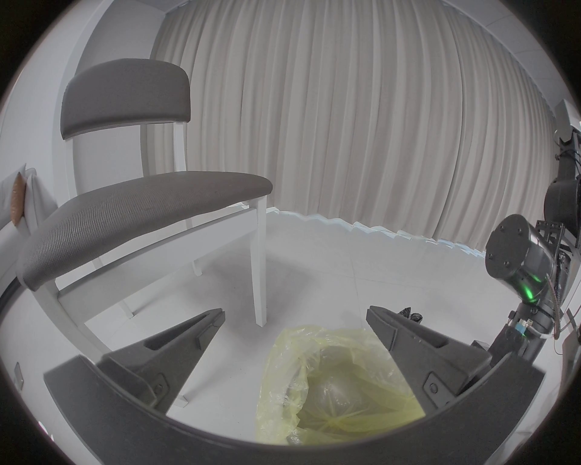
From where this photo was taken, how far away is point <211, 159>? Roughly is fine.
I'd estimate 134 cm.

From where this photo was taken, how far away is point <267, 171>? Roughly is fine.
I'd estimate 128 cm.

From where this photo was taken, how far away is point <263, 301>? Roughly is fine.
I'd estimate 42 cm.

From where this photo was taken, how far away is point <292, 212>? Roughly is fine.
I'd estimate 141 cm.

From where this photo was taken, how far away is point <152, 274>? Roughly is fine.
I'd estimate 14 cm.

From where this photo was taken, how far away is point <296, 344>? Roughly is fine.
I'd estimate 21 cm.

